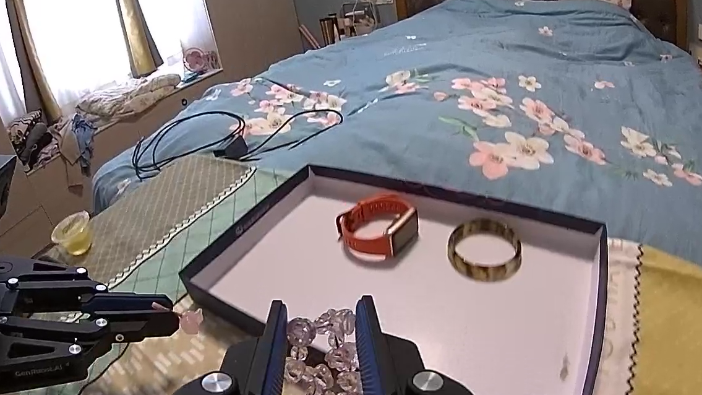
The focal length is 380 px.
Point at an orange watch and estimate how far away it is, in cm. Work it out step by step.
Position in the image: (404, 226)
Edges: (341, 239), (417, 216)
Size in the image = sqrt((417 - 341)**2 + (239 - 216)**2) = 79 px
True size ~ 6.6 cm
Depth = focal length * true size / size in the image = 380 * 6.6 / 79 = 31.7 cm
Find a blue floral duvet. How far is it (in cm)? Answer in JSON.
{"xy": [558, 106], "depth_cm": 68.5}
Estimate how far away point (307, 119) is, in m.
0.902
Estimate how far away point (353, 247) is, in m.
0.314
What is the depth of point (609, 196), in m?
0.412
